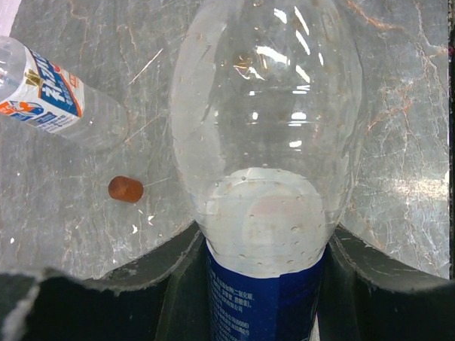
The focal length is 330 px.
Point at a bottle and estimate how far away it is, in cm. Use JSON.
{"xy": [13, 83], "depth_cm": 30.0}
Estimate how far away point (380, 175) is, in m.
0.334
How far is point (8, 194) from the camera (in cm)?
47.5
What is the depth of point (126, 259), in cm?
39.3
